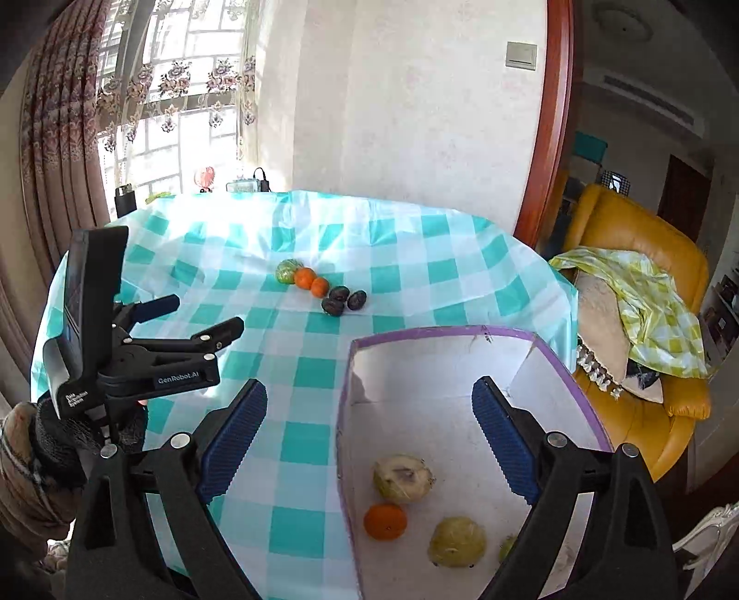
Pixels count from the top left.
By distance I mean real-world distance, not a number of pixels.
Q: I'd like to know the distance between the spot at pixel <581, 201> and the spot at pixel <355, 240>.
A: Best guess: 47.0 inches.
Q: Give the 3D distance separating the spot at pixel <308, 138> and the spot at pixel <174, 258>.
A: About 27.9 inches.
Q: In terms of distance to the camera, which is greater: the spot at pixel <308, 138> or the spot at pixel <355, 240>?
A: The spot at pixel <308, 138> is farther.
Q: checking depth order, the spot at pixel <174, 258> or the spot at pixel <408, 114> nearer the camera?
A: That would be the spot at pixel <174, 258>.
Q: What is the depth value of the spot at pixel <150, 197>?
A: Somewhere near 41.7 inches.
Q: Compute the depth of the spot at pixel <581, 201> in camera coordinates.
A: I'd estimate 40.6 inches.
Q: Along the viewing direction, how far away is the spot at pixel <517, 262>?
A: Approximately 16.5 inches.
